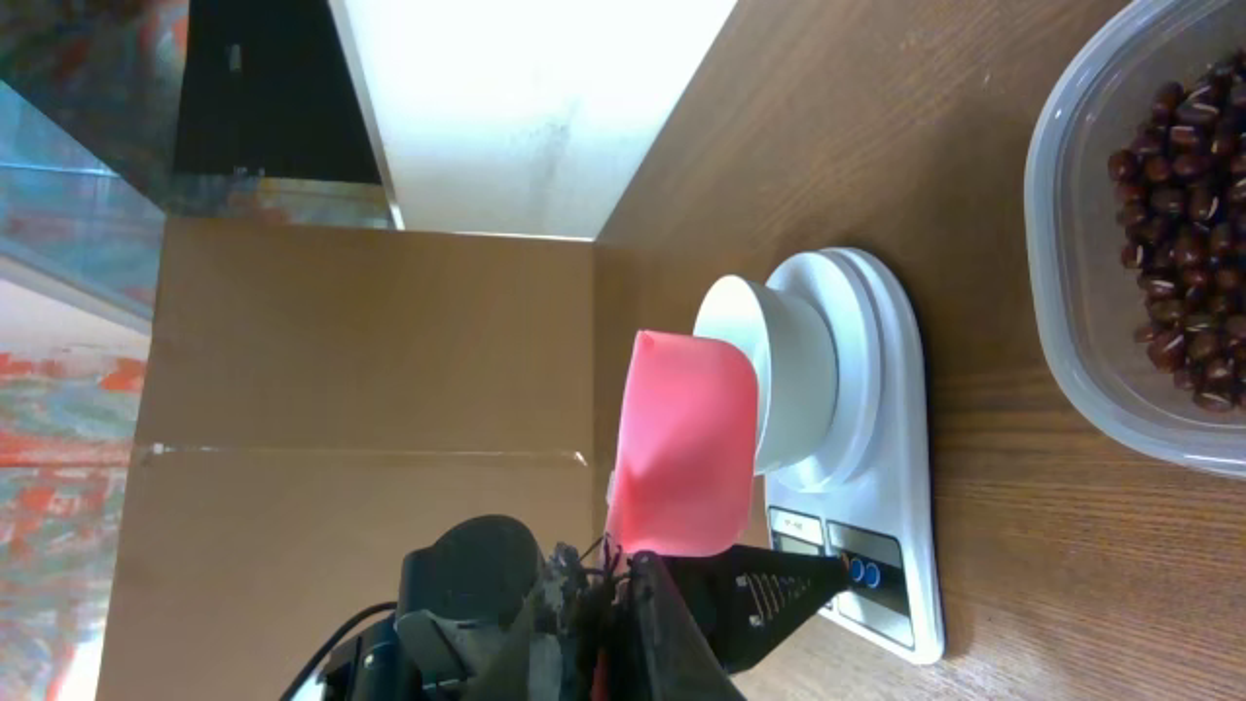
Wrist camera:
Question: Please tell me the depth of the scale as seen from the camera. (in cm)
Answer: approximately 35.3 centimetres

Question: how long is the pink scoop
(in cm)
Answer: approximately 3.8 centimetres

Question: Tell me the width of the pink scoop in the real world. (in cm)
Answer: approximately 2.3 centimetres

